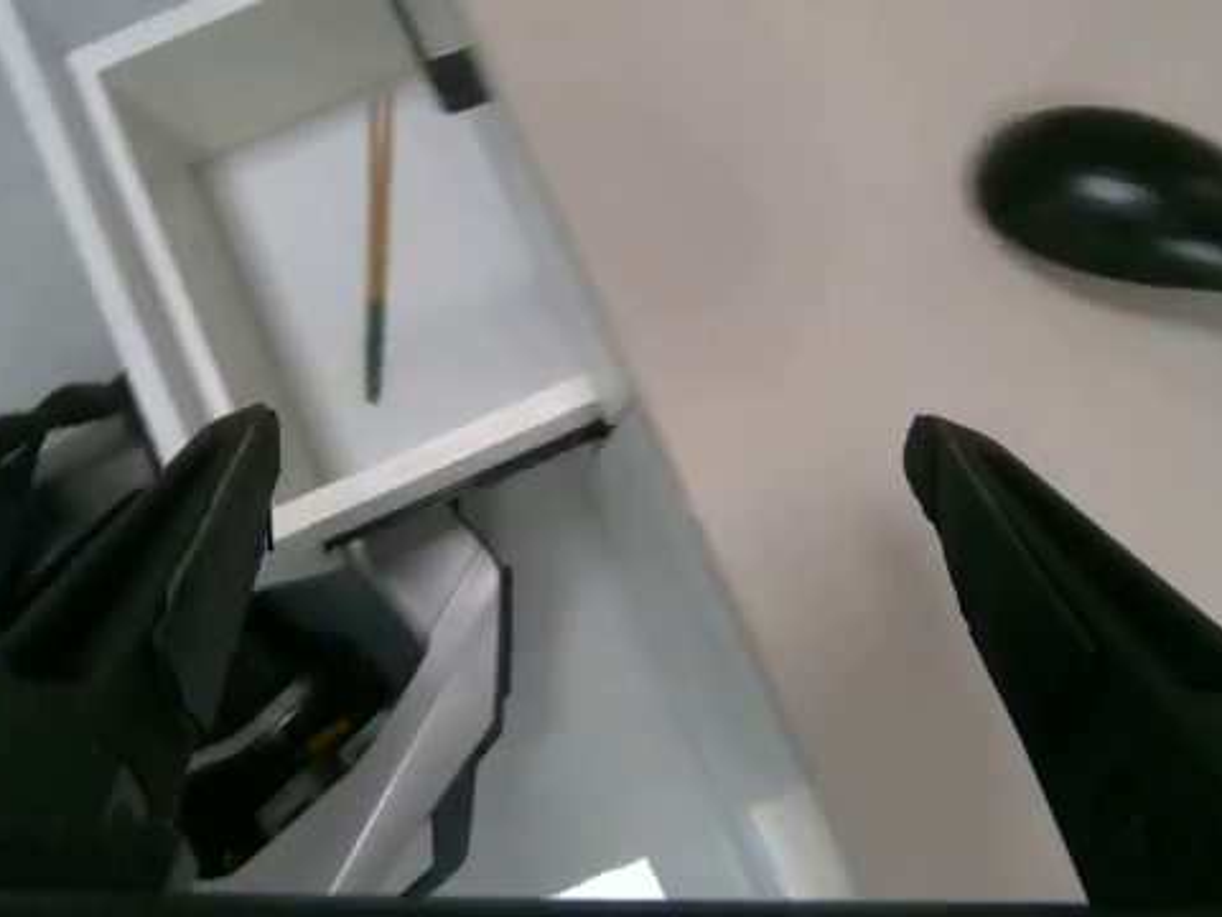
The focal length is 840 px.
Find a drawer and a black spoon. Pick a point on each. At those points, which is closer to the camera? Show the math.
Drawer: pixel (197, 115), depth ≈ 59.0 cm
Black spoon: pixel (1108, 189), depth ≈ 21.5 cm
Comparison: 21.5 < 59.0
Answer: black spoon
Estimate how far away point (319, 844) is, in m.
0.76
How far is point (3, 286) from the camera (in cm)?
105.0
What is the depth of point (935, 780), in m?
0.22
